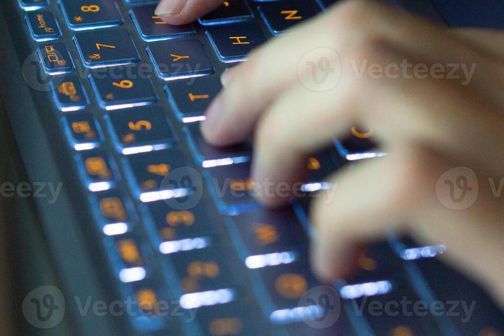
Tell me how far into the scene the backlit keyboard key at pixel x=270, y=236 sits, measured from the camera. about 10.1 inches
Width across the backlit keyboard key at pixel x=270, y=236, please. about 0.6 inches
